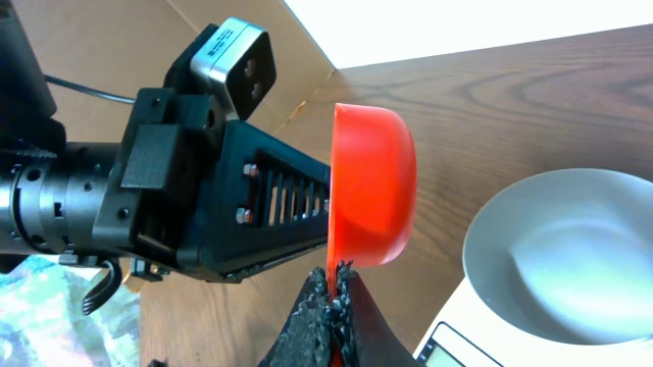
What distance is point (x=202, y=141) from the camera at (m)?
0.131m
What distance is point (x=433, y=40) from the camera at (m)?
0.613m
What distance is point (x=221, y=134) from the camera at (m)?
0.144m
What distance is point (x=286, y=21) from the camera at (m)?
0.885m
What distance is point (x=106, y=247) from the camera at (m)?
0.108m
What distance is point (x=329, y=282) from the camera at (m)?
0.091m
